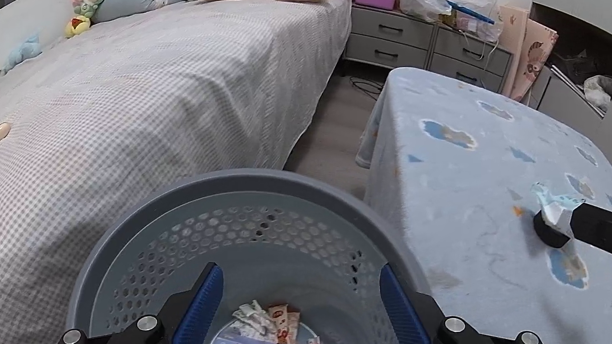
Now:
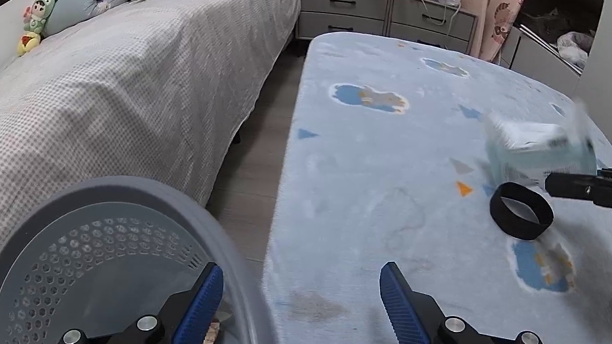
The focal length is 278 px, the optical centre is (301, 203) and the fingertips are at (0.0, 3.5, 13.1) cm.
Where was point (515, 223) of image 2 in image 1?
[550, 236]
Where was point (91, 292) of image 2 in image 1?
[186, 280]
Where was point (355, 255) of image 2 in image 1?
[461, 247]
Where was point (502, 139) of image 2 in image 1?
[540, 176]
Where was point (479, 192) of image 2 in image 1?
[526, 214]
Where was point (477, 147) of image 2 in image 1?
[524, 181]
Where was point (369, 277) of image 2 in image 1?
[471, 262]
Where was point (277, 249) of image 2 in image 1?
[414, 240]
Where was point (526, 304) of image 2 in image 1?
[557, 291]
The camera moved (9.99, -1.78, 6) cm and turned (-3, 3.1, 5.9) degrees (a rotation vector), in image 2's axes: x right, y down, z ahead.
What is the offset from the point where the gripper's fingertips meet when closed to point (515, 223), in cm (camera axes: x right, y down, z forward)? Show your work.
Match in image 1: (550, 236)
Lens distortion: significant, but it mostly cancels in the depth
With the camera's turn undone = (550, 236) rotated by (3, -3.1, -5.9) degrees = (525, 196)
Shift in y = 196 − 223 = -27 px
Pixels from centre = 196 − 203 = -7 px
Depth = (focal length × move down − pixels from centre × move ahead) / shift = (278 × (-1.78) − (-7) × 6) / (-27) = (-494.84 − (-42)) / (-27) = -452.84 / (-27) = 16.8 cm
Right of the camera ≈ 16.5 cm
Down from the camera ≈ 1.5 cm
Offset = (right, down, depth) − fingertips = (16.5, 1.5, 16.8) − (0.0, 3.5, 13.1) = (16.5, -2.0, 3.7) cm
Between the fingers? no
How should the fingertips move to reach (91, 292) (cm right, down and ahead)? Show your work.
Match in image 1: (186, 280)
Lens distortion: too large to triangulate
Estimated depth ≈ 22.2 cm
Right of the camera ≈ -22.2 cm
Down from the camera ≈ 9.4 cm
Offset = (right, down, depth) − fingertips = (-22.2, 9.4, 22.2) − (0.0, 3.5, 13.1) = (-22.2, 5.9, 9.1) cm
Between the fingers? no
